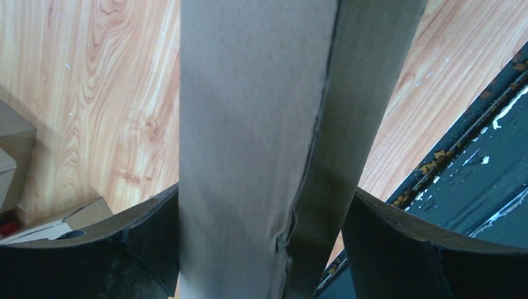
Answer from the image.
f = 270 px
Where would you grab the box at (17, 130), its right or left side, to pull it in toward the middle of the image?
Right.
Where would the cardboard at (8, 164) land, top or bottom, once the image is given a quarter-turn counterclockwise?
Bottom.
